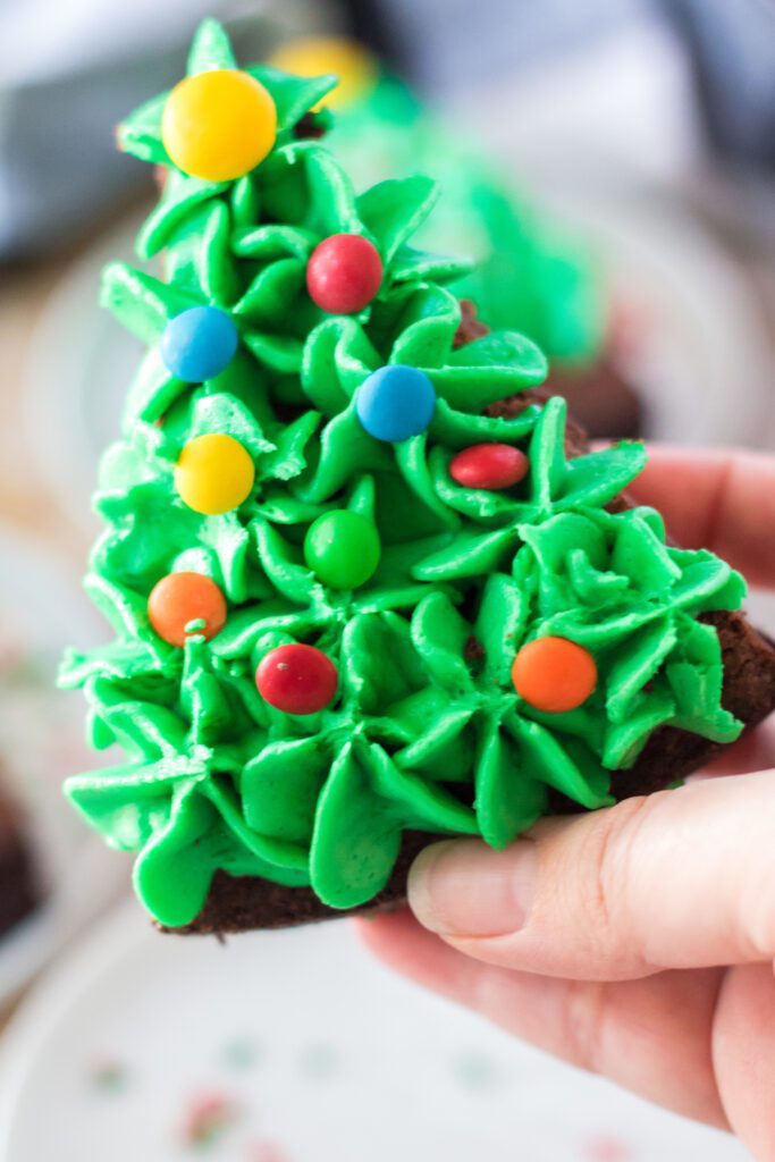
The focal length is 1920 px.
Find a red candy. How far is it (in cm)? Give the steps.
Location: (344, 274)
Endpoints: (330, 313), (357, 235)
Size in the image = √((357 - 330)² + (313 - 235)²) = 83 px
Real size ≈ 1.0 cm
Depth = focal length · real size / size in the image = 1920 · 1.0 / 83 = 23.1 cm
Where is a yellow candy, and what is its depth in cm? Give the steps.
Location: (219, 125)
Endpoints: (166, 149), (272, 100)
Size in the image = √((272 - 166)² + (149 - 100)²) = 117 px
Real size ≈ 1.5 cm
Depth = focal length · real size / size in the image = 1920 · 1.5 / 117 = 24.6 cm
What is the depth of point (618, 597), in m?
0.229
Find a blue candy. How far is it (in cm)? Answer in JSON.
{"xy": [395, 403], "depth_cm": 23.4}
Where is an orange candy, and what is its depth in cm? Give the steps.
Location: (554, 674)
Endpoints: (512, 670), (596, 679)
Size in the image = √((596 - 512)² + (679 - 670)²) = 84 px
Real size ≈ 1.0 cm
Depth = focal length · real size / size in the image = 1920 · 1.0 / 84 = 22.9 cm
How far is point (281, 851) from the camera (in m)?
0.236
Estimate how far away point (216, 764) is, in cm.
23.2
